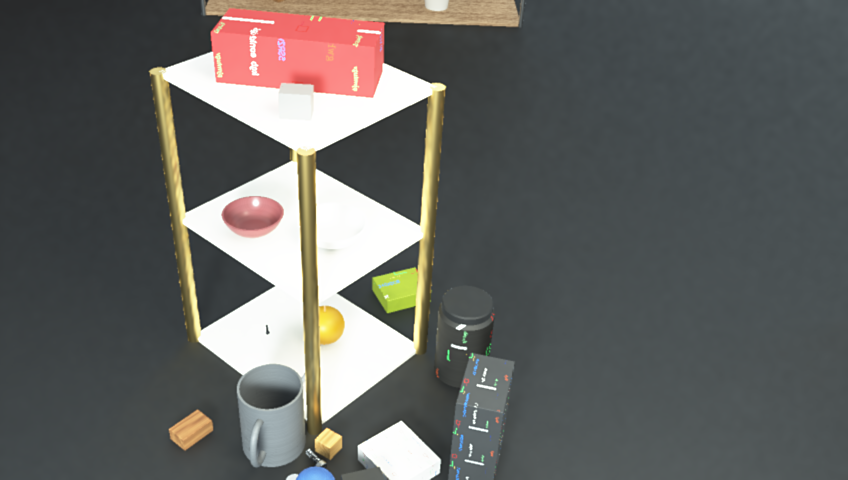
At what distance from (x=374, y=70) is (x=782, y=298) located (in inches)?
35.53

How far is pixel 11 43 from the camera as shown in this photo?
7.414 feet

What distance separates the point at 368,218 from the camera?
1.31 metres

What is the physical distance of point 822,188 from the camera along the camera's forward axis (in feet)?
6.22

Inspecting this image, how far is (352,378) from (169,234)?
0.51 meters

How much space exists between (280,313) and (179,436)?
0.30 meters

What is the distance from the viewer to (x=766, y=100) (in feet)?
7.27

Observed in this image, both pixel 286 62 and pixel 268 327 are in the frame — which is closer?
pixel 286 62

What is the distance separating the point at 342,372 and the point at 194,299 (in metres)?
0.25

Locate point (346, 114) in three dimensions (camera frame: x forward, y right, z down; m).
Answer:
(1.089, -0.094, -0.152)

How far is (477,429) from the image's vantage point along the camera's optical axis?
115.0cm

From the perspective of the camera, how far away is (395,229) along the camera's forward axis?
4.244 ft

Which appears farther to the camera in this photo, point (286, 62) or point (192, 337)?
point (192, 337)

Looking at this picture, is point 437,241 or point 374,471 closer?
point 374,471

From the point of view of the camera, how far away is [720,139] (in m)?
2.04

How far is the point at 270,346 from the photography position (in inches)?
55.69

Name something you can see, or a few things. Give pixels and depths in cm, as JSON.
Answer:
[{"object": "mug", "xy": [271, 426], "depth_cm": 118.5}, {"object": "bowl", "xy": [252, 216], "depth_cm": 129.2}]

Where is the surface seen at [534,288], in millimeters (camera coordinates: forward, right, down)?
(1576, 194, 85)
